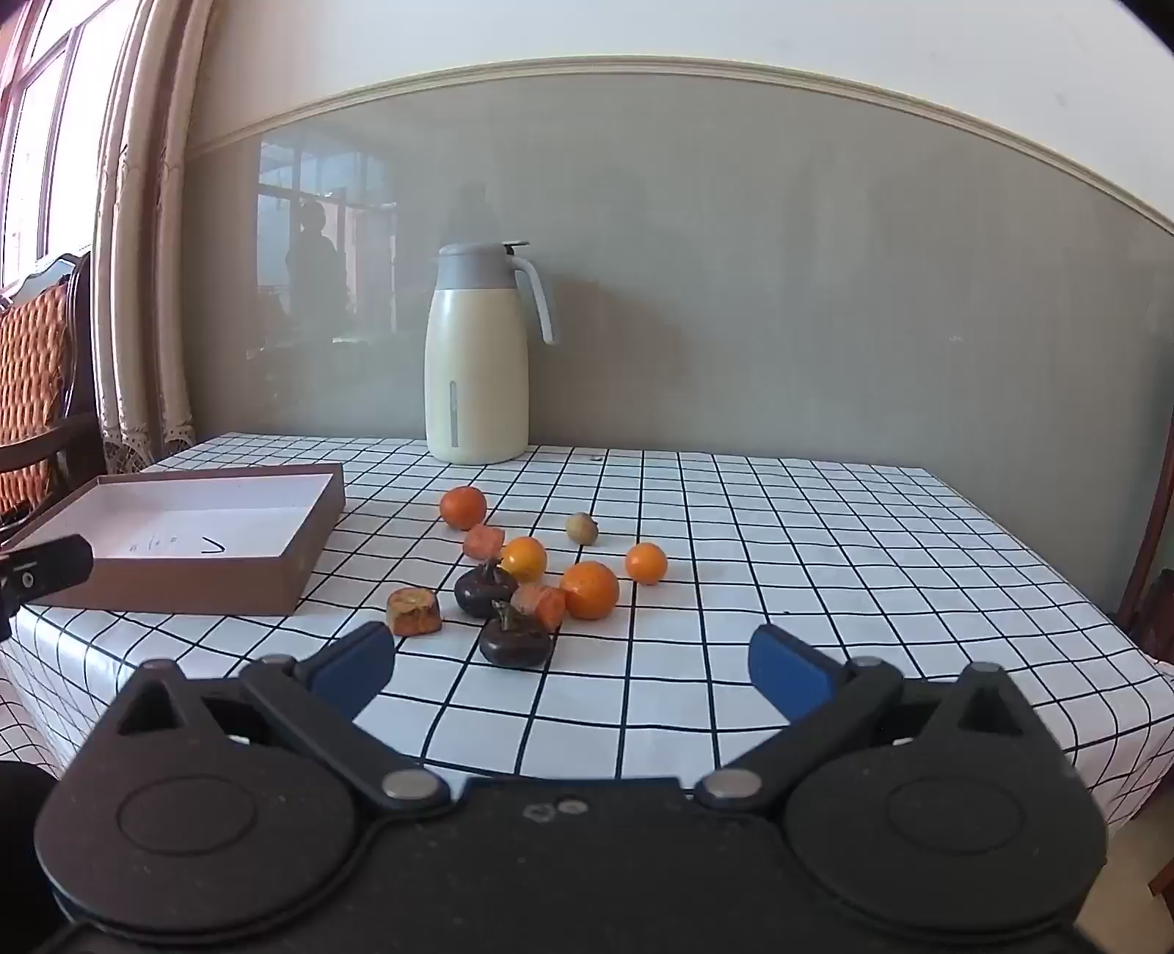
Moving the shallow brown box seen at x=230, y=541 the least distance sideways to touch a side border, which border, left or right, would it touch?
Answer:
left
Starting from the centre of the picture, which direction leads toward the shallow brown box seen at x=230, y=541, left or right?
Answer:
left
